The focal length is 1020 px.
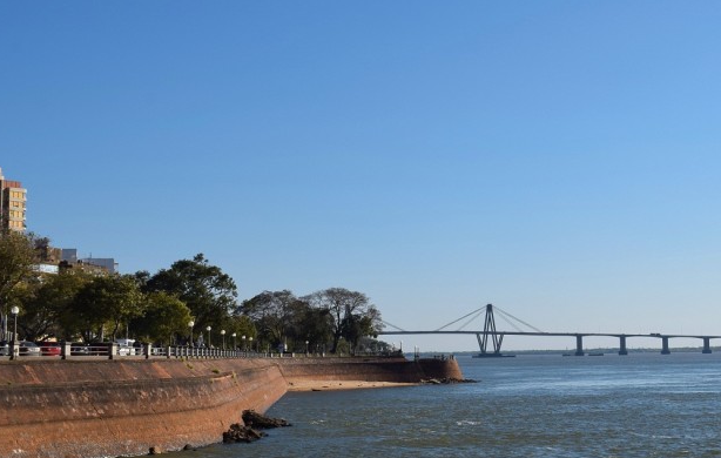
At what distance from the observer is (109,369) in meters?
43.2

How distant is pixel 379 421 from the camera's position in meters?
66.0

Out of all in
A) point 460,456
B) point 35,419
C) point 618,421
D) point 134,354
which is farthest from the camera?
point 618,421

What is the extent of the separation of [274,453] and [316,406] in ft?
107

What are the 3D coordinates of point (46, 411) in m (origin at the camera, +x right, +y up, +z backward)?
(-11.29, -6.56, -36.74)

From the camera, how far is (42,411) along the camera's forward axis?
3658 centimetres

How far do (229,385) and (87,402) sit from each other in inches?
694

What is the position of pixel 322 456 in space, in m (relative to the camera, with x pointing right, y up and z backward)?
(-1.74, -10.34, -46.54)

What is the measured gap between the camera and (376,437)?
55414 millimetres

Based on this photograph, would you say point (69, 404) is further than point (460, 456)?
No

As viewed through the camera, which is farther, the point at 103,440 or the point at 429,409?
the point at 429,409

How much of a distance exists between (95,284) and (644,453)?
39.7 m

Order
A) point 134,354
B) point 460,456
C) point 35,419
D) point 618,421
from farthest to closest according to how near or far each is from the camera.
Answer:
point 618,421, point 134,354, point 460,456, point 35,419

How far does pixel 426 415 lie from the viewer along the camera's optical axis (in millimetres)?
72294

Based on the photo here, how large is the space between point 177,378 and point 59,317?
36.9m

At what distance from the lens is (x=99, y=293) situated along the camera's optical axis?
2793 inches

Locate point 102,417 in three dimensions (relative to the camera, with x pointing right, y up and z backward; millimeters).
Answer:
(-9958, -7281, -39492)

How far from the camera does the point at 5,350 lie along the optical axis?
41.2 m

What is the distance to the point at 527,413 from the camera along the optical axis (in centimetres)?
7575

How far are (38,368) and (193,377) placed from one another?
10249 mm

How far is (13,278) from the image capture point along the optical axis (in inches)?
2527

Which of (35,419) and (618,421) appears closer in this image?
(35,419)

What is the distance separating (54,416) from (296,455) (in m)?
12.9
